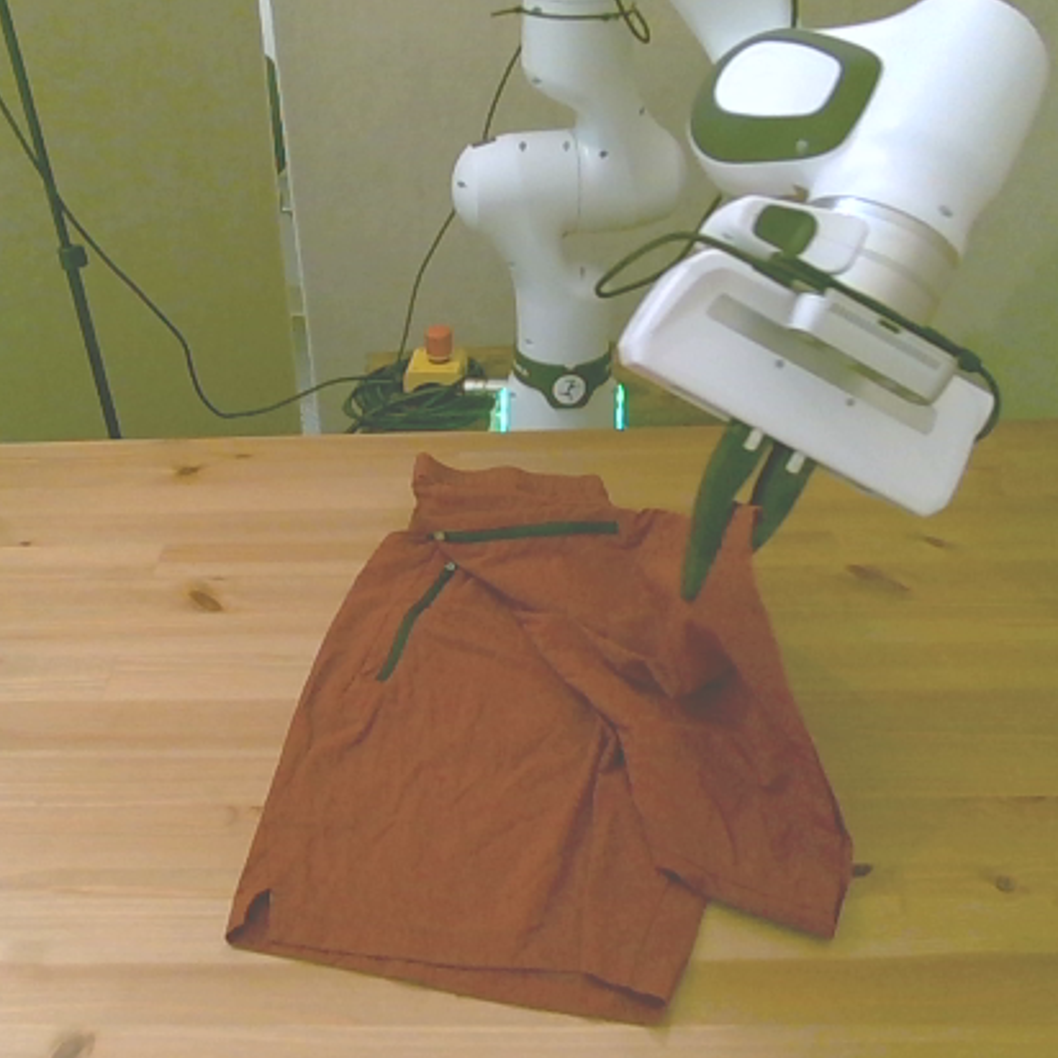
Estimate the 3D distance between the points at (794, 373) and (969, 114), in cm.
14.8
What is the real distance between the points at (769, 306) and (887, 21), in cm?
16.7
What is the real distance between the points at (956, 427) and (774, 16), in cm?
33.1
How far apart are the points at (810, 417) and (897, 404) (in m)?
0.05
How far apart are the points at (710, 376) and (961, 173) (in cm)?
15.6
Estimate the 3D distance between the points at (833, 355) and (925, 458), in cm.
7.5
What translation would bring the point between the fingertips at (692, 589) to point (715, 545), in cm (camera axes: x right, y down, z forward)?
0.9, -2.5, -1.3
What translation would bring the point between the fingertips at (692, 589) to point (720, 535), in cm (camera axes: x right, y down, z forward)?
1.2, -3.0, -1.3
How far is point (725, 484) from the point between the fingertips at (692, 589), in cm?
6.2
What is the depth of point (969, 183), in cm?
50.6
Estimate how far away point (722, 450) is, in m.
0.55
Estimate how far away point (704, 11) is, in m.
0.70
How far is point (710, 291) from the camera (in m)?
0.53
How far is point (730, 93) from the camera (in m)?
0.56
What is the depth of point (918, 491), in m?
0.54
